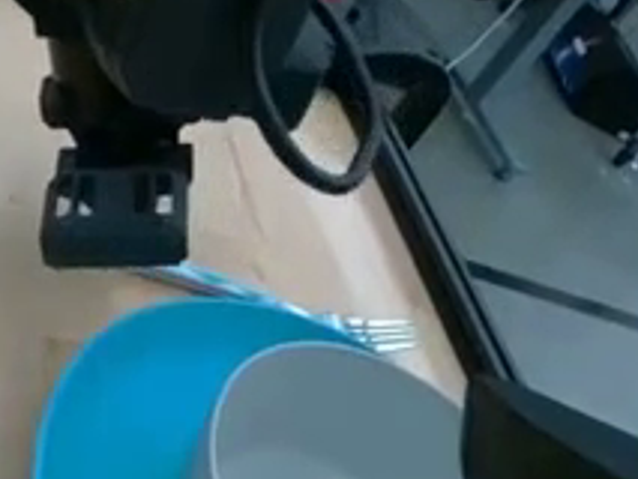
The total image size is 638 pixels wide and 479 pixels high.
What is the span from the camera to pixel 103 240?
0.36 m

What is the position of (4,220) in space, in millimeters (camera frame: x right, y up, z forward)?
(-144, 9, 427)

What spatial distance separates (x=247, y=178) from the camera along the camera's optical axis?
575mm

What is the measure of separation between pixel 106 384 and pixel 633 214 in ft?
10.92

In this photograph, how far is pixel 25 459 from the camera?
0.34 meters

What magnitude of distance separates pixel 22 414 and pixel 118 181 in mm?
97

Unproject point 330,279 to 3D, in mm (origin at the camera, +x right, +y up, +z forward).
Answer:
(4, -22, 546)

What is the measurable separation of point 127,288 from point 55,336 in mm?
56

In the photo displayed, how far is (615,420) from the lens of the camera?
244.8 cm

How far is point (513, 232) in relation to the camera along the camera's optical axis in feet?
9.47

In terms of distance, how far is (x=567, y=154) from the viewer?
357.5 cm

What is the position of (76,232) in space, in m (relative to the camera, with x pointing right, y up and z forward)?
(-0.092, 0.003, 0.357)

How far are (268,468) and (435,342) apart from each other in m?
0.19

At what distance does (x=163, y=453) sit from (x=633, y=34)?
4095 mm

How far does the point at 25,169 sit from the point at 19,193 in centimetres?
2.0

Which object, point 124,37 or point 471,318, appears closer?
point 124,37

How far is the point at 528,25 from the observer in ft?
10.79

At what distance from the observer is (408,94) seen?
0.76 m

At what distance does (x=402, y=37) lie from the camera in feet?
11.01
